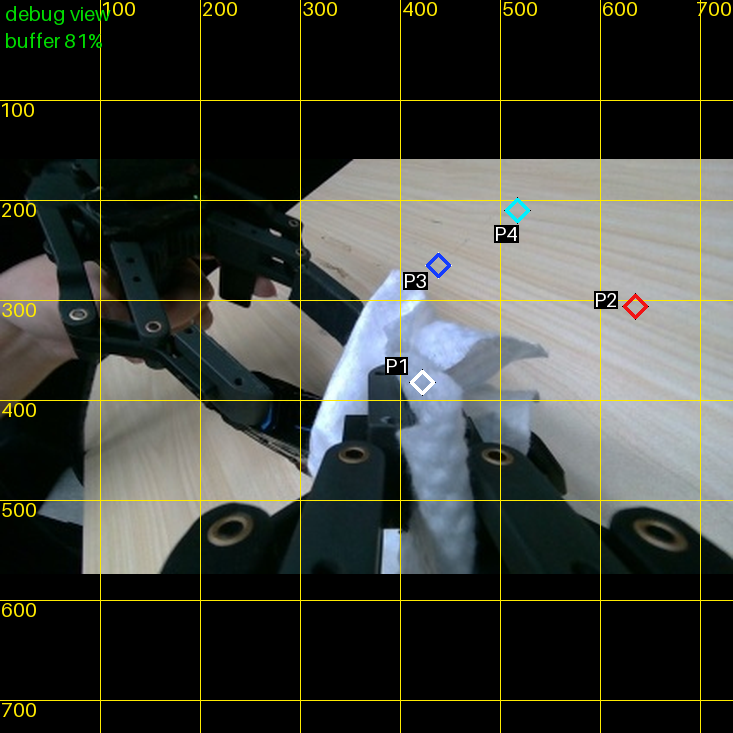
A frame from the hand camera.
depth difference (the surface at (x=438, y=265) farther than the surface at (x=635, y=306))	8.4 cm
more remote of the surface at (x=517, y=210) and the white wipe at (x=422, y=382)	The surface at (x=517, y=210)
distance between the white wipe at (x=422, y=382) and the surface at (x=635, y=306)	15.6 cm
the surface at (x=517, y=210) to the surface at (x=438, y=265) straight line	6.9 cm
